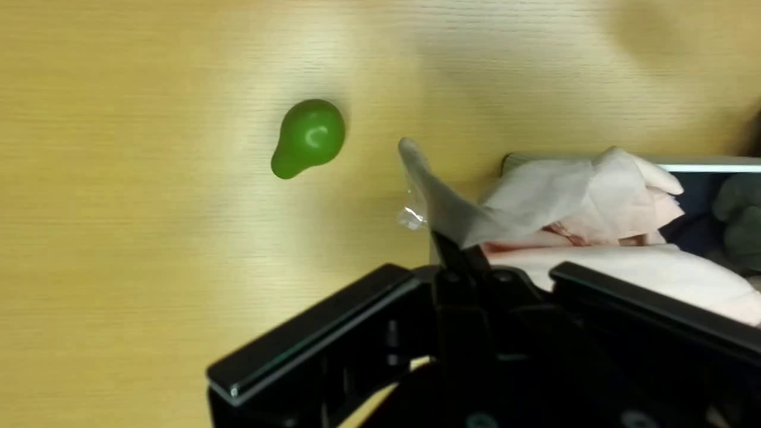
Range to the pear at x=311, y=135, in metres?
about 0.42 metres
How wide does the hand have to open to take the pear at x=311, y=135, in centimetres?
about 6 centimetres
